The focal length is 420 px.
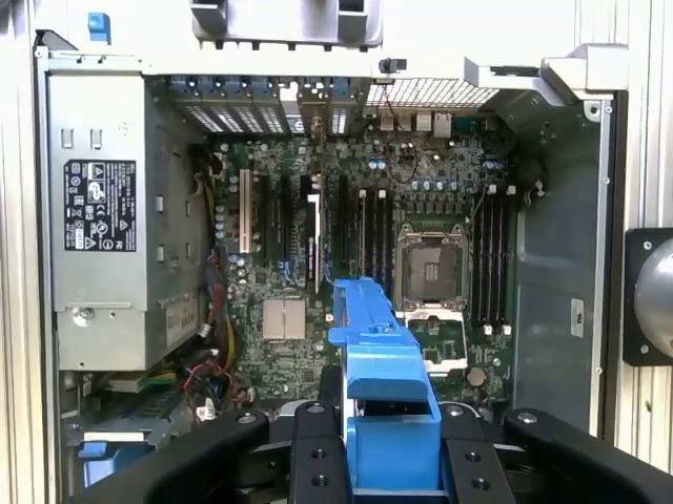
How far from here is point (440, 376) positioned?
45.4 centimetres

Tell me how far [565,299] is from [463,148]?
7.31 inches

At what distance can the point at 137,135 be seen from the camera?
0.954 ft

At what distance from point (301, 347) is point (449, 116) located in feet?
0.929

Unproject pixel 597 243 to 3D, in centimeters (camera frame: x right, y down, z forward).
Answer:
(19.8, -1.1, 31.3)

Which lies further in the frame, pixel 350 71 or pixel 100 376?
pixel 100 376

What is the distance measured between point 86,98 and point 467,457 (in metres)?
0.321

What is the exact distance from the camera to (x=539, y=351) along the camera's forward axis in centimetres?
40.2

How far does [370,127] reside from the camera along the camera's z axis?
429 millimetres

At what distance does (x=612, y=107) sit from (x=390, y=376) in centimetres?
30.3

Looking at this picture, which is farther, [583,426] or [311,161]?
[311,161]

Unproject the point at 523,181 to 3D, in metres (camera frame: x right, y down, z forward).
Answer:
(0.196, -0.081, 0.435)

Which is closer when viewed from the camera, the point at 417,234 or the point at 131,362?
the point at 131,362

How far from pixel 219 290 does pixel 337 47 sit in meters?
0.291

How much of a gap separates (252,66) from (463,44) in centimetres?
28.0

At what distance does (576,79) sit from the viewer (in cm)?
29.5

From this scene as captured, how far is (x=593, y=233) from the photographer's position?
317 millimetres

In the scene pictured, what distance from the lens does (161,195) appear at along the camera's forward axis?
32.1cm

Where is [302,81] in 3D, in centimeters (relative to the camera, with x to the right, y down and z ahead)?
(-2.6, -13.8, 32.4)

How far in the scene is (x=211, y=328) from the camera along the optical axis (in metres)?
0.447

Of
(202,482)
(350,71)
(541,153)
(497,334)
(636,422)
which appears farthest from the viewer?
(636,422)

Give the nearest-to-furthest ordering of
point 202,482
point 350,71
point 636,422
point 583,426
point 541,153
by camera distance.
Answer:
1. point 202,482
2. point 350,71
3. point 583,426
4. point 541,153
5. point 636,422

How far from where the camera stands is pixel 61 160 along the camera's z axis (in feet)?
0.950
